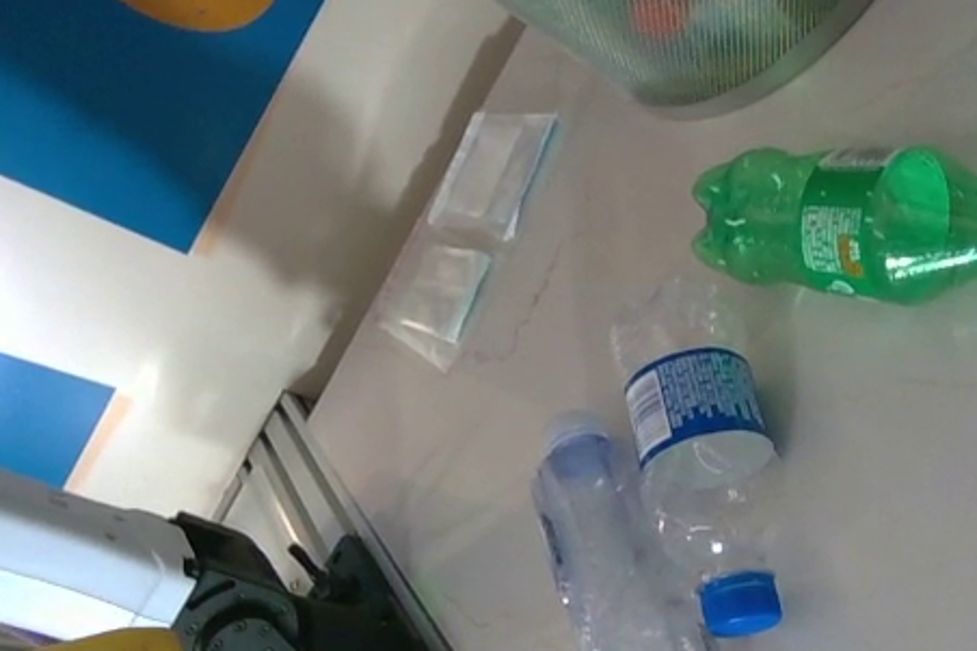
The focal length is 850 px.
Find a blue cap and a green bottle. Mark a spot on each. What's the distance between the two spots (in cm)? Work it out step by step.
Blue cap: pixel (742, 606), depth ≈ 31.9 cm
Green bottle: pixel (906, 223), depth ≈ 31.0 cm
Offset in the image plane ≈ 15.4 cm
Depth offset = 31.9 − 31.0 = 0.9 cm
Total distance = √(offset in the image plane² + depth offset²) = √(15.4² + 0.9²) = 15.4 cm
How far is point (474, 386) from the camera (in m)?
0.556
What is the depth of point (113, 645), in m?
0.085
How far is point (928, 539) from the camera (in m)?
0.318
